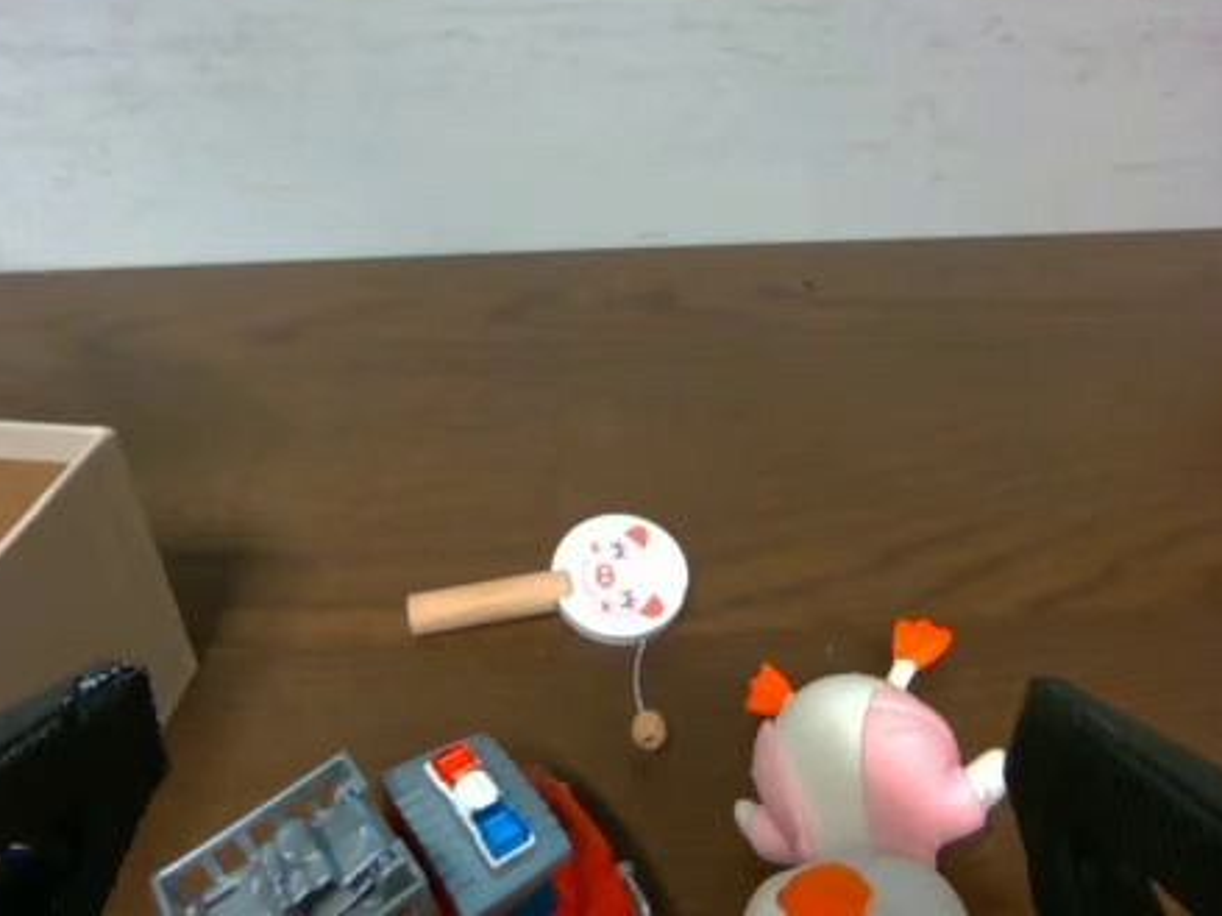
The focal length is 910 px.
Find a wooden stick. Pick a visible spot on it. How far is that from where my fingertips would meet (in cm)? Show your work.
Where the fingertips would meet: pixel (569, 743), depth ~ 9.5 cm
Wooden stick: pixel (513, 597), depth ~ 32.5 cm
Ahead = object depth - fingertip depth = 32.5 - 9.5 = 23.0 cm
Right of the fingertips ~ -2.0 cm
Down from the fingertips ~ 3.2 cm
Straight-line distance = sqrt(ahead**2 + right**2 + down**2) = sqrt(23.0**2 + (-2.0)**2 + 3.2**2) = 23.3 cm
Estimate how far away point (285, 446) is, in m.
0.430
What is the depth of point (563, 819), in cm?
21.7
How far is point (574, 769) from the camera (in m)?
0.279
